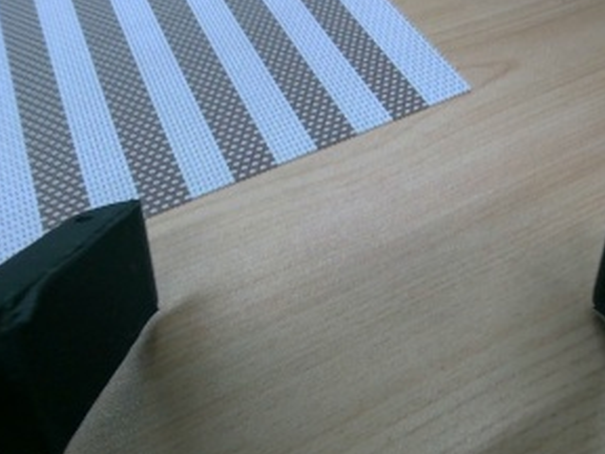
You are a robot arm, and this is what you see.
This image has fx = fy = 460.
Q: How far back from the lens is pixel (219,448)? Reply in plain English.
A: Pixel (219,448) is at a depth of 0.084 meters.
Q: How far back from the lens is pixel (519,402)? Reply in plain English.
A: Pixel (519,402) is at a depth of 0.083 meters.
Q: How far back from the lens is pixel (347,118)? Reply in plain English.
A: Pixel (347,118) is at a depth of 0.123 meters.
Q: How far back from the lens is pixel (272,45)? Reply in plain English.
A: Pixel (272,45) is at a depth of 0.140 meters.
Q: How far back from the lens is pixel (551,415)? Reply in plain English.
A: Pixel (551,415) is at a depth of 0.081 meters.
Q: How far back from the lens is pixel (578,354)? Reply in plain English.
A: Pixel (578,354) is at a depth of 0.086 meters.
